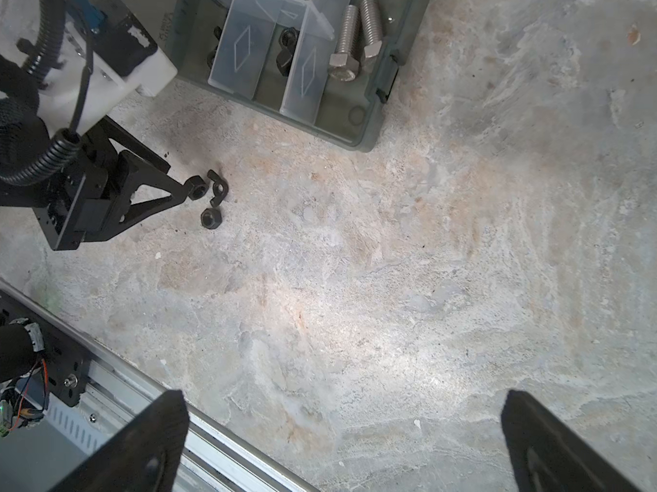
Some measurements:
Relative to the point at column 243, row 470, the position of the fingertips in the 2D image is higher.
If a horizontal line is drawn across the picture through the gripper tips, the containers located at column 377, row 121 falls above it.
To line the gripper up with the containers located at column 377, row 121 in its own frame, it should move 2.9 cm right and 4.1 cm up.
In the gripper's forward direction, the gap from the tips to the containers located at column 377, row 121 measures 19.0 cm.
